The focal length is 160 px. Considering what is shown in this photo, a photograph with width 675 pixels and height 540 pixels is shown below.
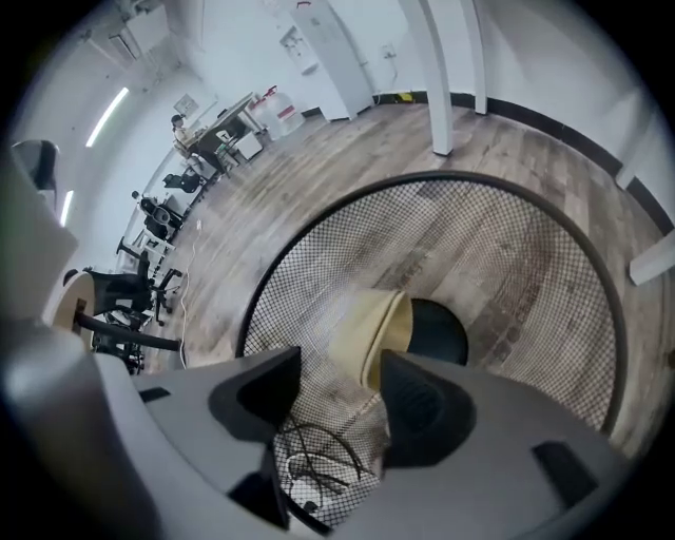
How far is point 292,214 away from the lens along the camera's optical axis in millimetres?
620

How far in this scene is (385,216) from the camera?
41.2 centimetres

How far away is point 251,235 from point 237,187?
1067 mm

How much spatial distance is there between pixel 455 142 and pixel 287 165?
3.155 ft

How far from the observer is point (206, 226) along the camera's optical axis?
1.344 m

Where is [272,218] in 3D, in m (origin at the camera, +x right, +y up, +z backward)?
(-0.319, 0.238, -0.687)

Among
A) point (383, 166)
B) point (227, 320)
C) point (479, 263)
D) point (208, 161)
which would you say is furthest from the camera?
point (208, 161)

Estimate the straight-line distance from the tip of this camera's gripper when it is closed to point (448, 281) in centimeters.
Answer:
29.0

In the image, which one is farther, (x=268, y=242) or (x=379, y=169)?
(x=268, y=242)

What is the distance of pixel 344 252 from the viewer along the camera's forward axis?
424mm

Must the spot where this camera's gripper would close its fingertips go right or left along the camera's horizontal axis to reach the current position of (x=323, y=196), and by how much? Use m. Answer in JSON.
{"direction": "left", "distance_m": 0.062}

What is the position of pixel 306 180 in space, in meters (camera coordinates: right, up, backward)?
(-0.167, 0.430, -0.697)

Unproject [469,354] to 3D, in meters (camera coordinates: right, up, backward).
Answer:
(0.232, -0.153, -0.219)

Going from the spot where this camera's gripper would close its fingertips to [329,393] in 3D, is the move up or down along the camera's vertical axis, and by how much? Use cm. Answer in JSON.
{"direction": "down", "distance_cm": 22.4}

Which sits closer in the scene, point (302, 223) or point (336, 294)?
point (336, 294)

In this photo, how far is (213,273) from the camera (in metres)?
0.783

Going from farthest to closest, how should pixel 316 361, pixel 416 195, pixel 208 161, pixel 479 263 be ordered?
pixel 208 161 → pixel 416 195 → pixel 316 361 → pixel 479 263

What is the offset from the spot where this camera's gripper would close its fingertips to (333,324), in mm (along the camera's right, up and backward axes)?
(-10, -74, -253)

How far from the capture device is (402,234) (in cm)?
37.1

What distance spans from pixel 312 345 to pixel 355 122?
1.230 metres

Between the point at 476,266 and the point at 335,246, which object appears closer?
the point at 476,266

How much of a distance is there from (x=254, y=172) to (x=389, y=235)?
1525mm

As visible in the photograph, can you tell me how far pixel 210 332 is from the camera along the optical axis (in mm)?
593

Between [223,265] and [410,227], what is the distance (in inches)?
35.98

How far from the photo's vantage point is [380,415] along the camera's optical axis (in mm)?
245

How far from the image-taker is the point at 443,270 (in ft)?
0.978

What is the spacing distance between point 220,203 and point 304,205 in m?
1.485
